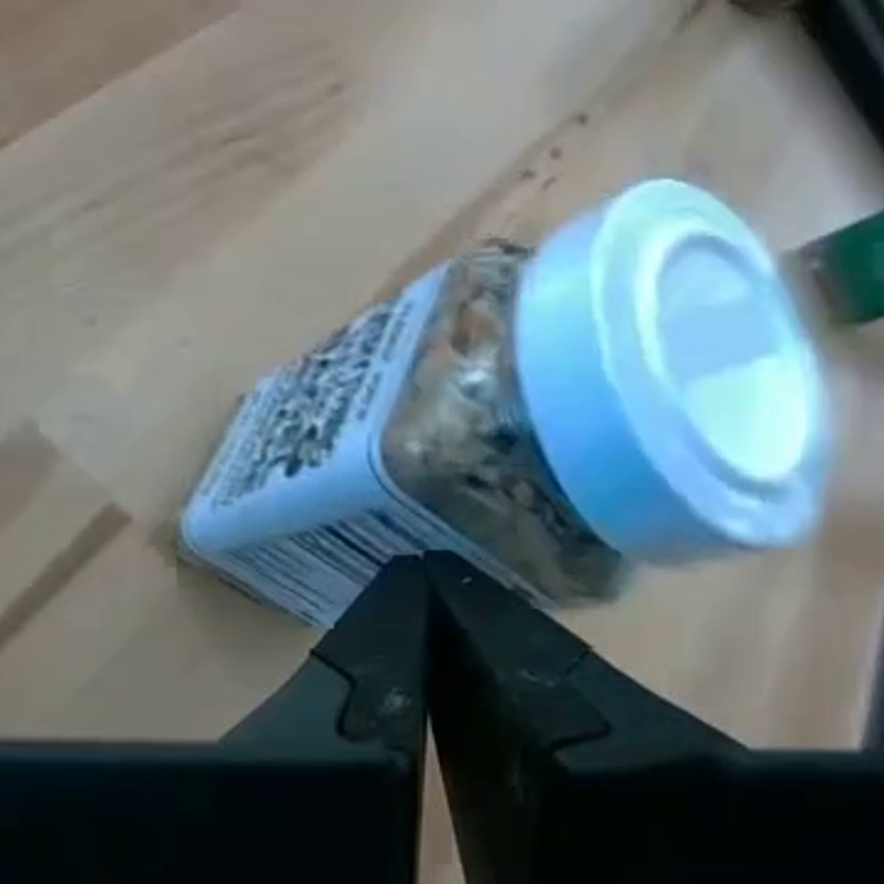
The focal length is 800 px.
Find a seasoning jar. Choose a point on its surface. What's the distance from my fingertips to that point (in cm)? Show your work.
Where the fingertips would meet: at (413, 587), depth ~ 11.0 cm
Seasoning jar: at (556, 421), depth ~ 8.4 cm
Ahead = object depth - fingertip depth = 8.4 - 11.0 = -2.6 cm
Right of the fingertips ~ 1.3 cm
Down from the fingertips ~ -2.2 cm
Straight-line distance = sqrt(ahead**2 + right**2 + down**2) = sqrt((-2.6)**2 + 1.3**2 + (-2.2)**2) = 3.6 cm
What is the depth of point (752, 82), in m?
0.366
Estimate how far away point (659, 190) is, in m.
0.090
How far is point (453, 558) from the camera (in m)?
0.100
